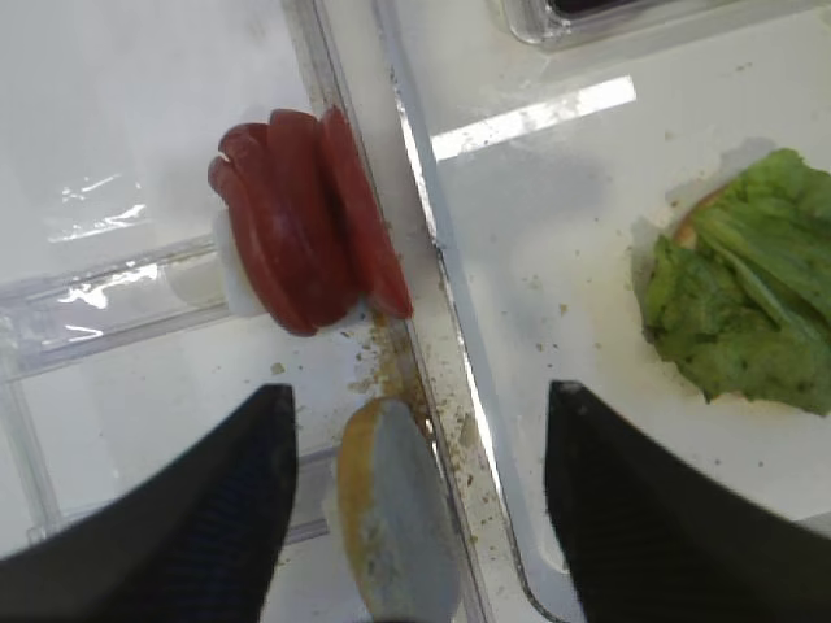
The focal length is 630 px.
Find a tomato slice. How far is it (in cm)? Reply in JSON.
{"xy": [373, 256], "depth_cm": 21.4}
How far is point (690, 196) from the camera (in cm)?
26.9
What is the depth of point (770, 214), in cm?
24.1
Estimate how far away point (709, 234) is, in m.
0.243
